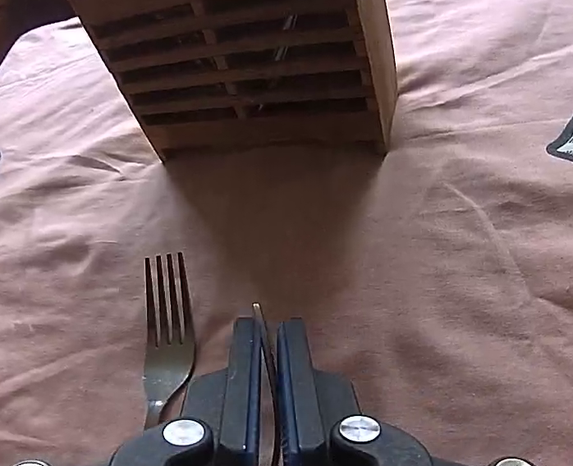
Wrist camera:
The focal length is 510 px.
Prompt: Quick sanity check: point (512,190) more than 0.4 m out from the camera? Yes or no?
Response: no

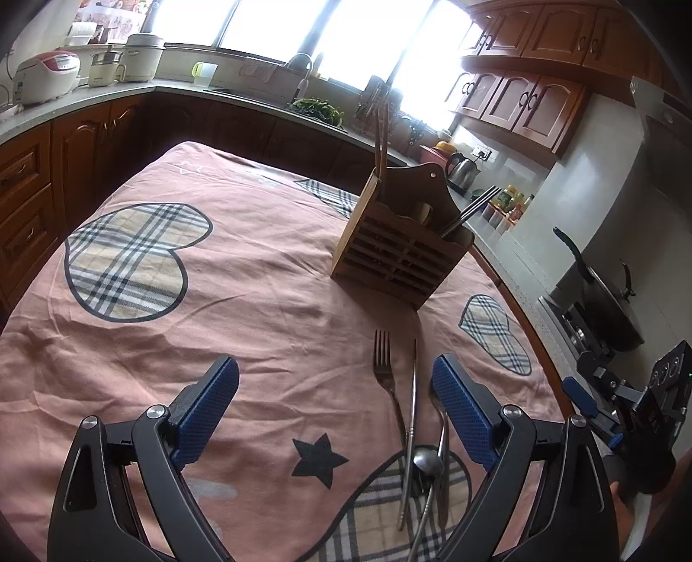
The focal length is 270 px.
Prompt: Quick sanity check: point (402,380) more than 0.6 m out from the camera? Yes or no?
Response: no

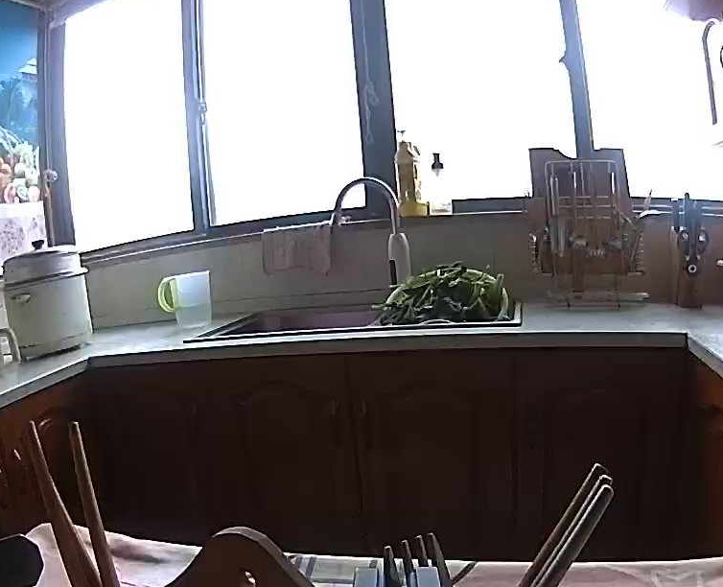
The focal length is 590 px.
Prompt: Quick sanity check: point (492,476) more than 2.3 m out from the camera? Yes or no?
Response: no

